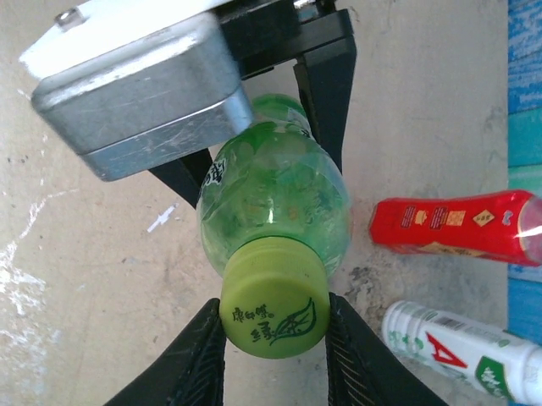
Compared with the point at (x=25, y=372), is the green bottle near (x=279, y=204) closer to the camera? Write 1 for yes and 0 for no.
1
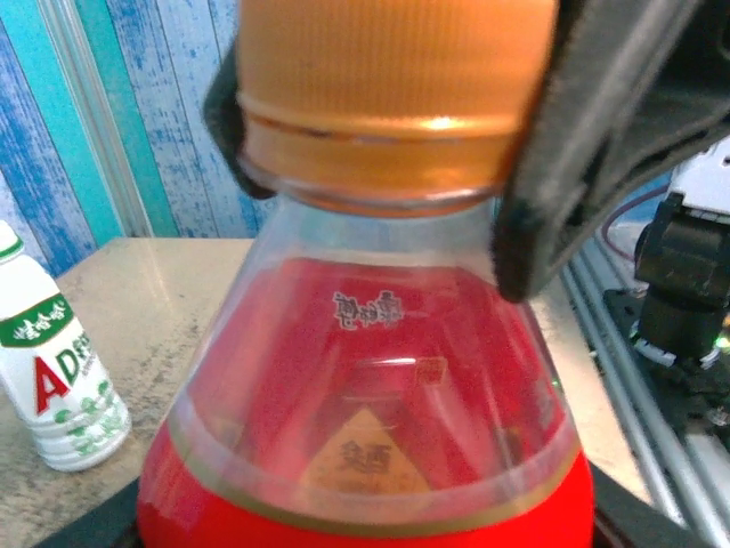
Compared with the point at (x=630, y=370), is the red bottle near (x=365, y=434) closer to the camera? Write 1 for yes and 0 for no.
1
